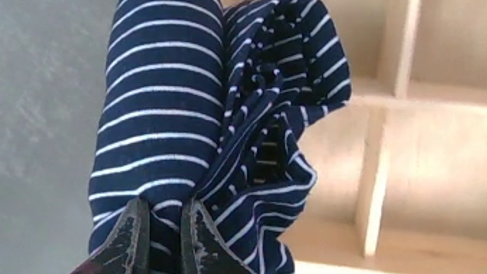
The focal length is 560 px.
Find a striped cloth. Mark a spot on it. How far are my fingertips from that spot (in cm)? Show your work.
Where the fingertips would meet: pixel (169, 211), depth ≈ 14.9 cm
Striped cloth: pixel (216, 89), depth ≈ 14.9 cm
Ahead = object depth - fingertip depth = 14.9 - 14.9 = 0.0 cm
Right of the fingertips ≈ 1.3 cm
Down from the fingertips ≈ -3.3 cm
Distance = sqrt(ahead^2 + right^2 + down^2) = sqrt(0.0^2 + 1.3^2 + (-3.3)^2) = 3.5 cm
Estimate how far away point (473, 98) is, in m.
0.226
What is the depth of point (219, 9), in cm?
16.1
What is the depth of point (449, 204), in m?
0.269
